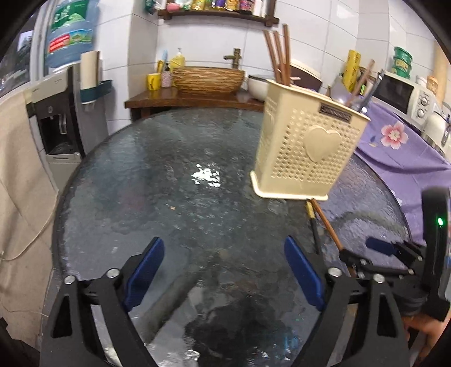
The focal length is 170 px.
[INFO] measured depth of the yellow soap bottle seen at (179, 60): 0.84 metres.
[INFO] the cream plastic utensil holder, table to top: 0.15 metres.
